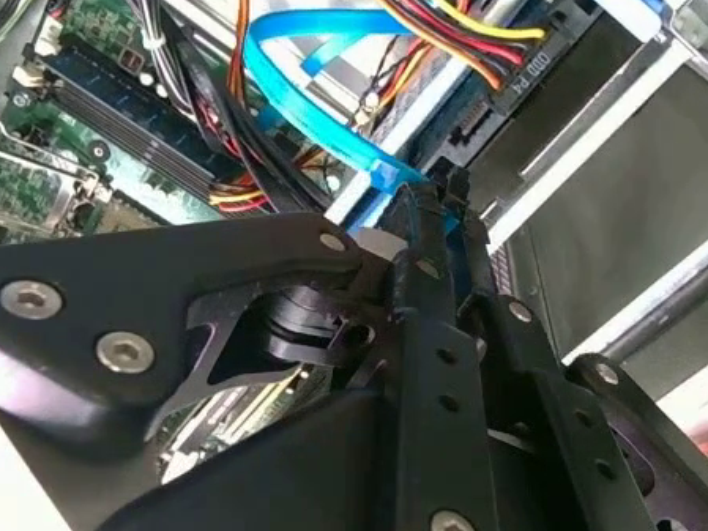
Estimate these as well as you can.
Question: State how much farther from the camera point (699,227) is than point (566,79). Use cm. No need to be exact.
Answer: 4

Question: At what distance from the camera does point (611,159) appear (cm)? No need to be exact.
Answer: 28

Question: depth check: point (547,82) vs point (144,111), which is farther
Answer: point (144,111)

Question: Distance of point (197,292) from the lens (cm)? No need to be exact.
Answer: 8

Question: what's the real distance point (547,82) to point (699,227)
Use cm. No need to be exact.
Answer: 8

